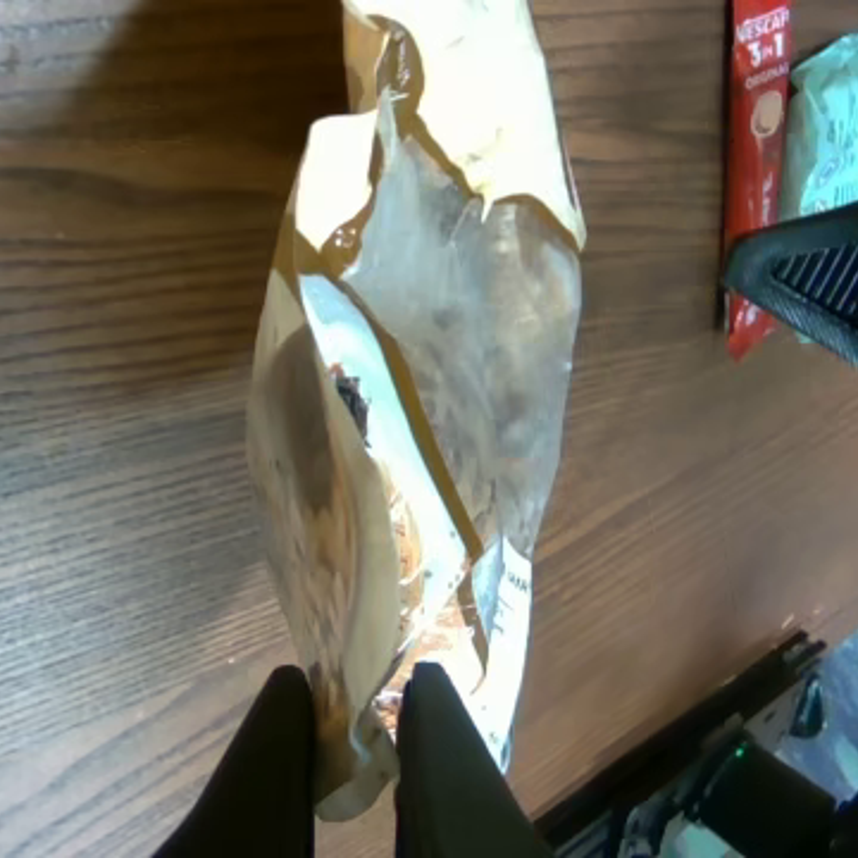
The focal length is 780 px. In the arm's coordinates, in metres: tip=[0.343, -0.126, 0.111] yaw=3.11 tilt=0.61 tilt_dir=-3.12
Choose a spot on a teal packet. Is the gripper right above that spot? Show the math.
Teal packet: pixel (854, 82)
Where the gripper would land: (54, 395)
Gap right in the image ≈ 0.314 m
Gap up in the image ≈ 0.072 m
Image right, in the arm's axes = (cos(yaw), sin(yaw)) = (cos(3.11), sin(3.11)) = (-1.000, 0.032)
Image up, in the arm's axes = (-sin(yaw), cos(yaw)) = (-0.032, -1.000)
Move = gap right · image right + gap up · image up = 0.314 · (-1.000, 0.032) + 0.072 · (-0.032, -1.000) = (-0.316, -0.062) m
New position = tip + move = (0.343, -0.126) + (-0.316, -0.062) = (0.027, -0.188) m
Length of the move = √((-0.316)² + (-0.062)²) = 0.322 m
Lined up (within 0.02 m)? 0.322 ≥ 0.02, so no
